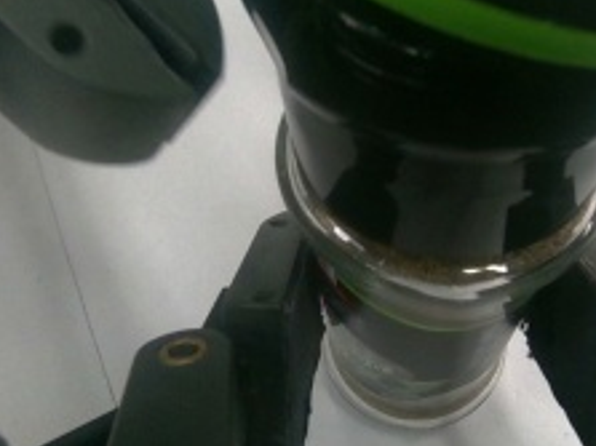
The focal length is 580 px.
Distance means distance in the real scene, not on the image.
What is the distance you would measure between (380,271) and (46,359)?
0.370 feet

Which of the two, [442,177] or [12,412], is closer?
[442,177]

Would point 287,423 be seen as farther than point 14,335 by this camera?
No

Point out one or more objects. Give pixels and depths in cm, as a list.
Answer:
- black cap (503, 22): 3.8 cm
- jar (436, 303): 6.4 cm

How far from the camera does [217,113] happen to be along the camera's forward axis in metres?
0.182

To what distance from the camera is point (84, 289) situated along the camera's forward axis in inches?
6.14

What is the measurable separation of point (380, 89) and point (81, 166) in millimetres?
148

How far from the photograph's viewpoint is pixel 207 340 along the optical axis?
68mm

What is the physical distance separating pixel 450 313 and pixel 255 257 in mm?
30

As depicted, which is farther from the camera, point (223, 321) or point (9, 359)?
point (9, 359)

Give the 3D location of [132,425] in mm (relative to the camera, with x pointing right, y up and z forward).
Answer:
(-15, -19, 55)

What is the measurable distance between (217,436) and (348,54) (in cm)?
3.5

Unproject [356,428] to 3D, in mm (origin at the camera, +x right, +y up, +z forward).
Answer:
(13, -46, 129)

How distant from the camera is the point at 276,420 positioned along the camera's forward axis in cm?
7.0

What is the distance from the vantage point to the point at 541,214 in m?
0.055

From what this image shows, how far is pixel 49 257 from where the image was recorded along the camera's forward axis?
0.531 feet

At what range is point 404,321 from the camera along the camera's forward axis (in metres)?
0.070

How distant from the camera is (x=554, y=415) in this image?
0.408 ft
